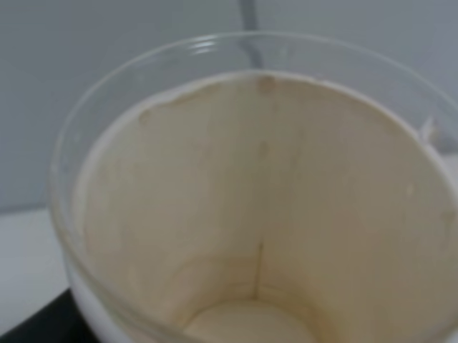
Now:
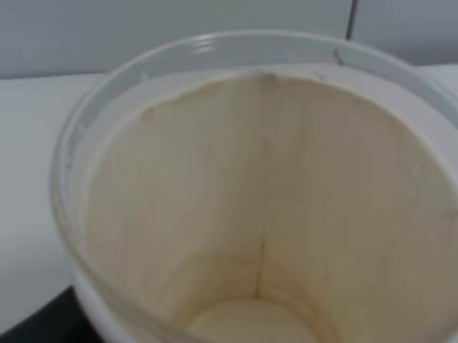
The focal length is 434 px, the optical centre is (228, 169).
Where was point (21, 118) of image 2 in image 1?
out of view
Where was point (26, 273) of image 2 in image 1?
out of view
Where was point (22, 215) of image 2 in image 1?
out of view
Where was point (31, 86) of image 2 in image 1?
out of view
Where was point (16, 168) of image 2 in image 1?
out of view
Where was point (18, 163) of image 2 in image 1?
out of view
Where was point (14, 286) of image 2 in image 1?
out of view
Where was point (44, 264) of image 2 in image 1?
out of view
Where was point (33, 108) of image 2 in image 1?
out of view
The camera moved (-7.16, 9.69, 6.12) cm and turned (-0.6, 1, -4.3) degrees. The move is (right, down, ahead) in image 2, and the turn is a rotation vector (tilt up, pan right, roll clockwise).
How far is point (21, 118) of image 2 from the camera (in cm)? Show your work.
In image 1: out of view, so can't triangulate
Depth: about 30.2 cm
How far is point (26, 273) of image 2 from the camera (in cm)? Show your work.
In image 1: out of view, so can't triangulate
Depth: about 20.4 cm
